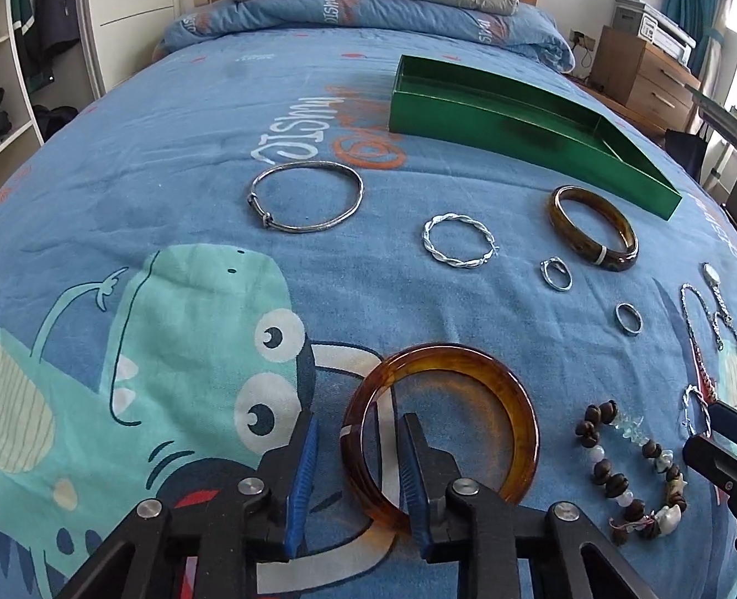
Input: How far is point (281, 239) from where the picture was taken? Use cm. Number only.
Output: 17.1
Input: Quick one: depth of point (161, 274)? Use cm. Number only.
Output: 15.4
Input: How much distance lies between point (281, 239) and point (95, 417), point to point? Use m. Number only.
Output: 0.128
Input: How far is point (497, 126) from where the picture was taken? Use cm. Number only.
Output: 23.1
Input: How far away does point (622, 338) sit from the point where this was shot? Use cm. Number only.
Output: 14.5
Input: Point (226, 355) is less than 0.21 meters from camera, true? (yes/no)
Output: Yes
